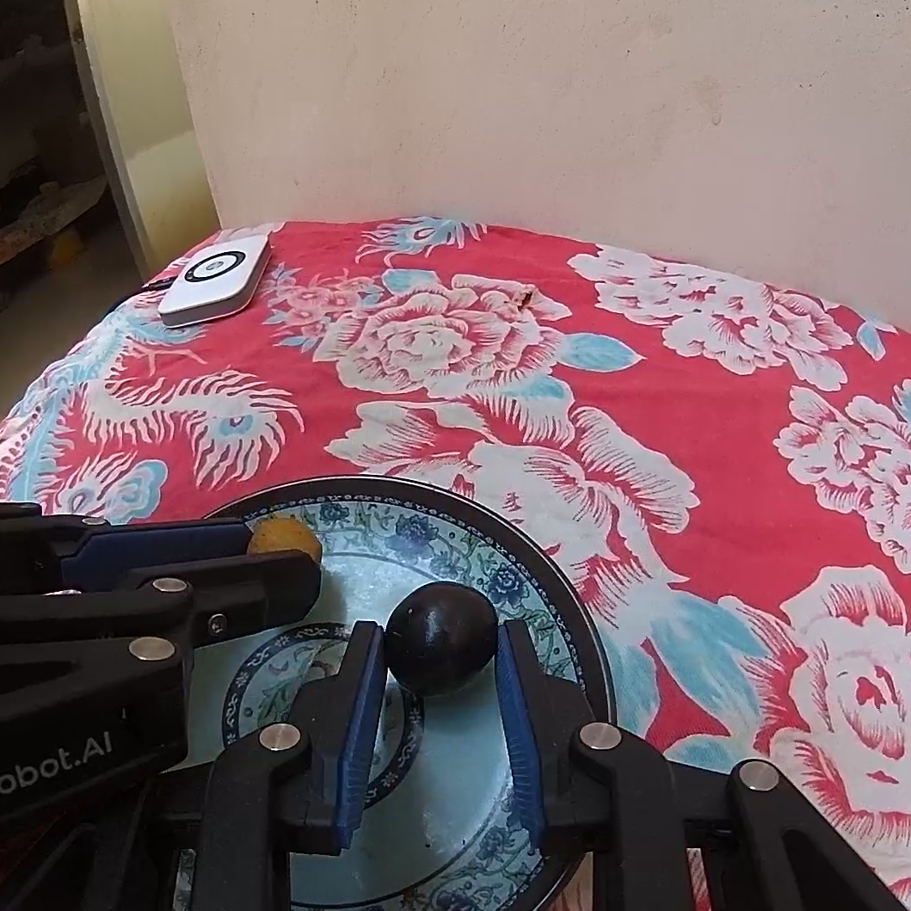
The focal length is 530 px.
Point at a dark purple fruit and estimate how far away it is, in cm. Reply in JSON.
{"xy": [444, 630], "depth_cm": 11.3}
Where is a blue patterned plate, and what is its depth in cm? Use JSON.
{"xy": [440, 871], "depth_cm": 10.2}
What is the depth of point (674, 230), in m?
0.28
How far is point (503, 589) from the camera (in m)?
0.15
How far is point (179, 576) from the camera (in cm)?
9.8
